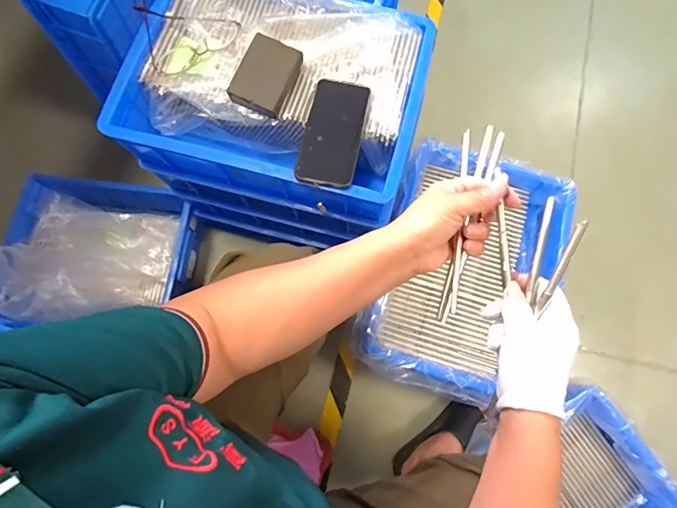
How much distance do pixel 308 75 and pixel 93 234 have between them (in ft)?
1.761

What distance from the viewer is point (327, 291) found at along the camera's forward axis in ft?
1.233

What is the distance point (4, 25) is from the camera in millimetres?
1118

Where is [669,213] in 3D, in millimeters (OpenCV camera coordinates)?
(739, -89, 849)

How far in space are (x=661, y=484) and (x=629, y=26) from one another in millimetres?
1094

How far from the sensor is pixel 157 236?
827 millimetres

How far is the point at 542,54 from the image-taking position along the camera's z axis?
1.061 metres

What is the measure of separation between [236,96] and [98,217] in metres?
0.437

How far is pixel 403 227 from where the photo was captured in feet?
1.245

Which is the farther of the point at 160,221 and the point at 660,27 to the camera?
the point at 660,27

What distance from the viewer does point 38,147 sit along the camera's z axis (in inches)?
43.16

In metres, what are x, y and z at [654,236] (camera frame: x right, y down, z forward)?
(0.710, -0.039, 0.857)

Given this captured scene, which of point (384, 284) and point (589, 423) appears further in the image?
point (589, 423)

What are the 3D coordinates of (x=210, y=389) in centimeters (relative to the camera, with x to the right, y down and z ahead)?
(-11.5, 12.1, 37.4)

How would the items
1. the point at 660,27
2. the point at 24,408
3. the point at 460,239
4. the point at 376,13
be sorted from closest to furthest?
the point at 24,408, the point at 460,239, the point at 376,13, the point at 660,27

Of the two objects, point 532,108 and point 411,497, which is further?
point 532,108

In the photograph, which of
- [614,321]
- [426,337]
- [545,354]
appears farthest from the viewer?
[614,321]

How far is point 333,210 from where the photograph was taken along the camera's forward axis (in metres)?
0.610

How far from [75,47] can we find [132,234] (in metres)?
0.343

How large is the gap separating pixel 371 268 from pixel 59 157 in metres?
1.117

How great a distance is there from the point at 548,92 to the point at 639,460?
876 mm

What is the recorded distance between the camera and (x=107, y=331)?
28.3 cm

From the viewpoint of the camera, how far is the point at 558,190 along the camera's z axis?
2.328 ft
